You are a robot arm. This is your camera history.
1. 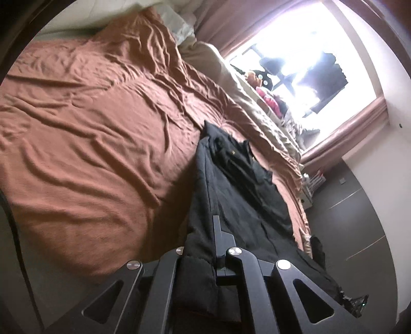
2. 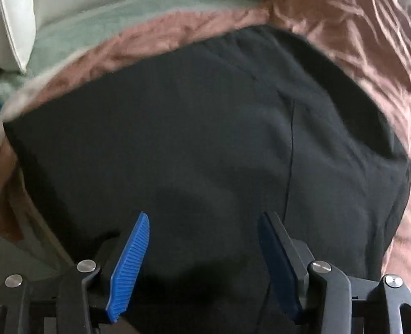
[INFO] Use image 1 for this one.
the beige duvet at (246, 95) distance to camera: 1.11 m
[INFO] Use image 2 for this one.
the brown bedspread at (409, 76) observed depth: 0.46 m
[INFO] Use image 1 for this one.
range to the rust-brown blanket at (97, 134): 0.23 m
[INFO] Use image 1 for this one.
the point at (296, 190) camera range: 0.99 m
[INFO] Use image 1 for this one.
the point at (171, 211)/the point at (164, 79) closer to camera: the point at (171, 211)
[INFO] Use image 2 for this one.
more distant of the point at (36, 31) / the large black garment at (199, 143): the point at (36, 31)
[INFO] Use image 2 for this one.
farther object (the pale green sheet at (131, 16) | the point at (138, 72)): the pale green sheet at (131, 16)
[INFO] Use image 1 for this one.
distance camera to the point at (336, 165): 1.69 m
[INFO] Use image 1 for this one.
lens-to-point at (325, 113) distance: 1.88 m
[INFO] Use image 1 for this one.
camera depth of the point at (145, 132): 0.33 m
